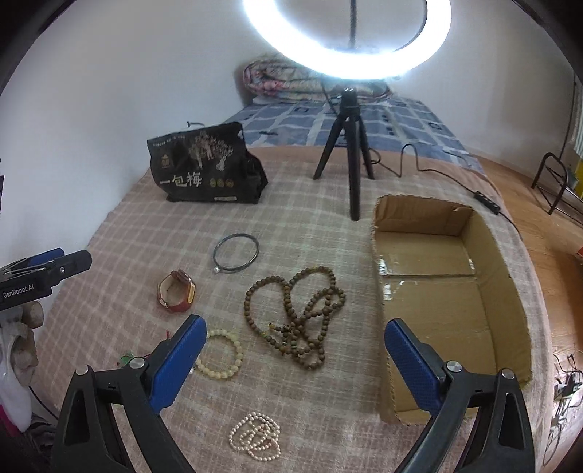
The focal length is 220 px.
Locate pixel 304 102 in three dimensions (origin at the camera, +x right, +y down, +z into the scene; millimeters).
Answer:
(56, -727, 905)

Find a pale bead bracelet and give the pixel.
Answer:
(220,355)

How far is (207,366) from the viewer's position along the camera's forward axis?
0.702ft

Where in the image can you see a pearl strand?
(254, 437)

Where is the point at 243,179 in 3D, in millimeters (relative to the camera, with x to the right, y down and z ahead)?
(-81, -120, 347)

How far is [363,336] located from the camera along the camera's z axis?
0.222 m

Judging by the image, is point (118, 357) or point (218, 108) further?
point (218, 108)

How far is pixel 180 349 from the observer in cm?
7.8

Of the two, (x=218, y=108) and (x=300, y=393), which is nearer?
(x=300, y=393)

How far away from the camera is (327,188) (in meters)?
0.397

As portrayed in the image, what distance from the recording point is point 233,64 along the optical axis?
2.584ft

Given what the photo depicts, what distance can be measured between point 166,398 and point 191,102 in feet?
3.010

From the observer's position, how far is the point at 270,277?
0.918ft

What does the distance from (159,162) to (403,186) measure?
1.600 feet

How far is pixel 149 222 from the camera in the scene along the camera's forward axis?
1.285 ft

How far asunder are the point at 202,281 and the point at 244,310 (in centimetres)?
8.0

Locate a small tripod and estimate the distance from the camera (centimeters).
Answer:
[349, 145], 29.9 centimeters

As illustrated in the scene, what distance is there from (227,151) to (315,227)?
189 millimetres

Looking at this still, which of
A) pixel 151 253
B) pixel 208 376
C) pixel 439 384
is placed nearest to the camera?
pixel 439 384

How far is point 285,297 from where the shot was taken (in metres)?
0.259

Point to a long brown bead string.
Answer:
[299, 312]
